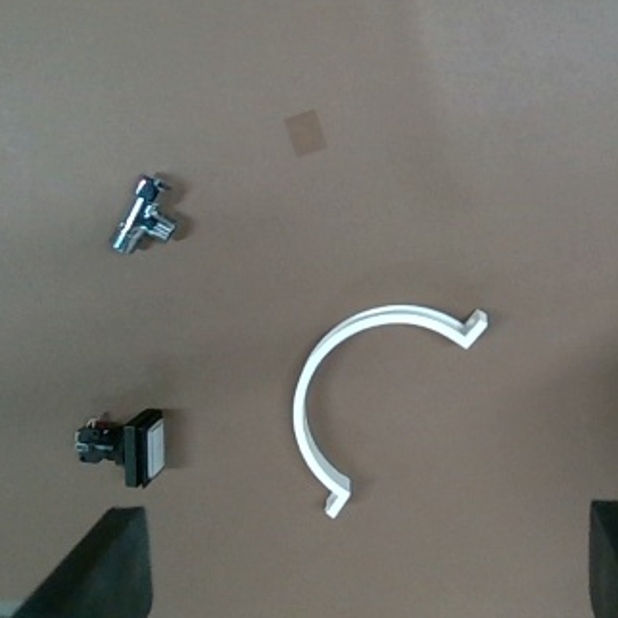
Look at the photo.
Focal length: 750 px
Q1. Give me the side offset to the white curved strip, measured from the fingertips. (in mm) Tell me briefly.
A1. Estimate: 42 millimetres right.

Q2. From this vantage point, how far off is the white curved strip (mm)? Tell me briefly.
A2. 565 millimetres, roughly.

